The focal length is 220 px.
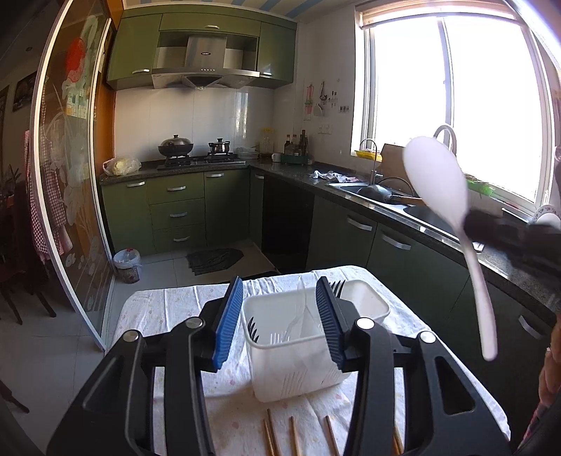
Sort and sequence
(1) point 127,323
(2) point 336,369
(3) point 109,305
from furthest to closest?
(3) point 109,305 → (1) point 127,323 → (2) point 336,369

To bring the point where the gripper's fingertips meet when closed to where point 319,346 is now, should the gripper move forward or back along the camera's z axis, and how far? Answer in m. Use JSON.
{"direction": "forward", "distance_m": 0.037}

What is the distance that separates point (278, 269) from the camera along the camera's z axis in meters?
1.583

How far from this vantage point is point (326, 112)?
1.583 meters

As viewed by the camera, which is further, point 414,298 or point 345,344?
point 414,298

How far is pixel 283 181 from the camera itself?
1305 mm

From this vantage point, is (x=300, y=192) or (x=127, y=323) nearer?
(x=127, y=323)

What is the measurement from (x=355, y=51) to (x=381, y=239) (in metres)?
1.466

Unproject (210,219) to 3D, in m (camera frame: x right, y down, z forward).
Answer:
(-0.578, -0.085, 1.770)

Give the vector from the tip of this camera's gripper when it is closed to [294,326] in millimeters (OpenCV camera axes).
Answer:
(17, 70, 87)

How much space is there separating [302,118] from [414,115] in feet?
3.549

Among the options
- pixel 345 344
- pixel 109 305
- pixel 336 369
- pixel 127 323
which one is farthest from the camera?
pixel 109 305

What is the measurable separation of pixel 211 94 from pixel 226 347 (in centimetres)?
230.6

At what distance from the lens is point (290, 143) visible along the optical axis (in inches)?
72.36

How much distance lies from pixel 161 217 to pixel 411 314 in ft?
5.636

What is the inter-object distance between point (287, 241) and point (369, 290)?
46.40 inches

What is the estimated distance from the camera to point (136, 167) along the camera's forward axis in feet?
4.743

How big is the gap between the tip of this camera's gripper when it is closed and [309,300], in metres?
0.103

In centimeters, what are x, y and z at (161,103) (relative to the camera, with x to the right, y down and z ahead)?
(-112.3, -120.8, 158.4)

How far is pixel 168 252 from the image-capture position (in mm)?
1706

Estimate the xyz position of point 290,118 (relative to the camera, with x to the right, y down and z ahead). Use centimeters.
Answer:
(11.3, -110.1, 194.3)

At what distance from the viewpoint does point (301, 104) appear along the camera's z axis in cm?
180.4

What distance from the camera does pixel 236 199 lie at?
1.808 meters

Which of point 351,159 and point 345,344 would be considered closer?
point 345,344

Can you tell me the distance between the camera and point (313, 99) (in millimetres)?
1659

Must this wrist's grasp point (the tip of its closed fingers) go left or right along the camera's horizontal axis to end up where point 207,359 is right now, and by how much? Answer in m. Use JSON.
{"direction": "left", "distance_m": 0.024}

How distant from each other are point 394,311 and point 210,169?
5.201ft
